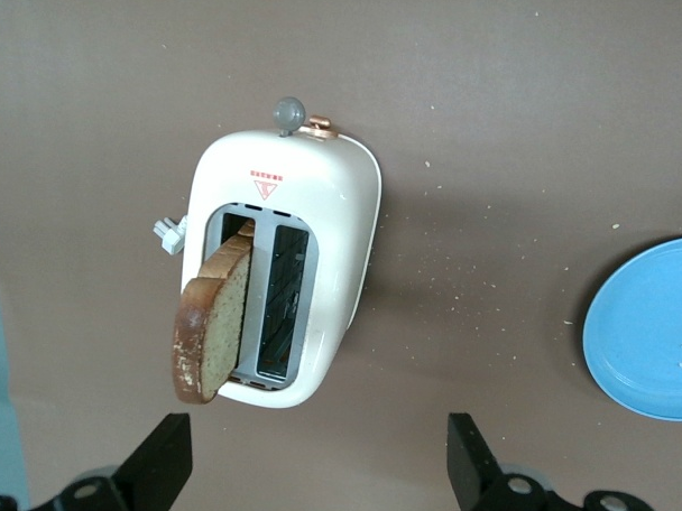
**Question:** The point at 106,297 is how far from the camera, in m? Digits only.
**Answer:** 0.562

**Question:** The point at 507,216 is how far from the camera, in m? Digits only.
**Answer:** 0.444

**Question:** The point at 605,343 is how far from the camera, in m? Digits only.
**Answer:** 0.449

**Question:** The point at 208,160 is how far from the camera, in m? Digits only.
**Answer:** 0.315

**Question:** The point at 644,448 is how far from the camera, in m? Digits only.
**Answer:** 0.483

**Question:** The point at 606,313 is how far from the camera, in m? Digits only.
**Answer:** 0.440

